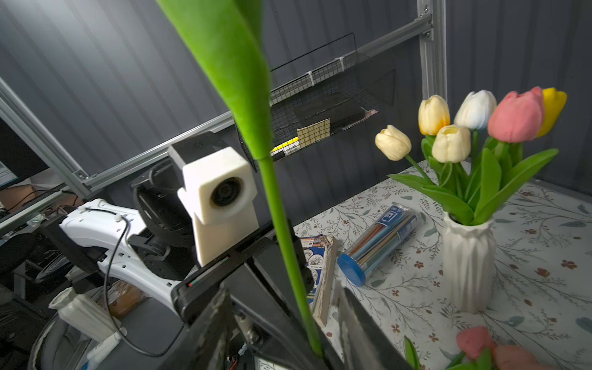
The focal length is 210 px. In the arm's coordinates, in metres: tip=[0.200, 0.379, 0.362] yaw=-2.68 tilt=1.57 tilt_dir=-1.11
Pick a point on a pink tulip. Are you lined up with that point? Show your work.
Pink tulip: pixel (516, 118)
Going straight down, the gripper lands at: (304, 330)
Gap right in the picture ≈ 0.211 m
Gap up in the picture ≈ 0.128 m
Picture right, in the arm's axes = (cos(yaw), sin(yaw)) = (cos(-2.68), sin(-2.68)) = (-0.895, -0.445)
Picture up, in the arm's axes = (-sin(yaw), cos(yaw)) = (0.445, -0.895)
Move = gap right × picture right + gap up × picture up = 0.211 × (-0.895, -0.445) + 0.128 × (0.445, -0.895) = (-0.132, -0.208) m
Goal = tip + move = (0.200, 0.379) + (-0.132, -0.208) = (0.068, 0.171) m
Distance to move = √((-0.132)² + (-0.208)²) = 0.246 m
Lined up (within 0.02 m)? 0.246 ≥ 0.02, so no
